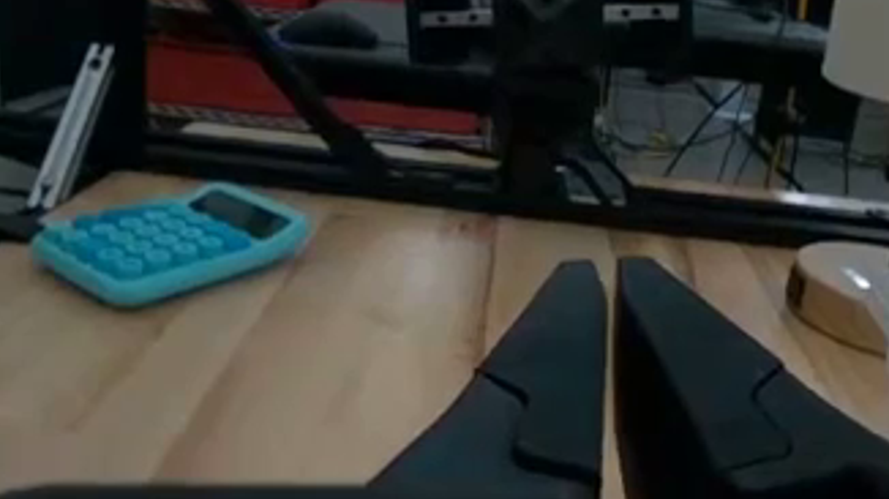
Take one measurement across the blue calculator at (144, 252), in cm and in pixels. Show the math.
Actual size ≈ 15.8 cm
Endpoints: (58, 274), (299, 215)
Size in pixels = sqrt((299 - 58)^2 + (274 - 215)^2) = 248 px
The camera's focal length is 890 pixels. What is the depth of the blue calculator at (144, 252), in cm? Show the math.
Distance = focal length * actual size / size in pixels = 890 * 15.8 / 248 = 56.7 cm
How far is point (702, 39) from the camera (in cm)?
106.3
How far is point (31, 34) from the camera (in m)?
3.761
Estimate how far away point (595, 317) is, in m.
0.087
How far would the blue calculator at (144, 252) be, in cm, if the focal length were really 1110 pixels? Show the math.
Distance = focal length * actual size / size in pixels = 1110 * 15.8 / 248 = 70.7 cm
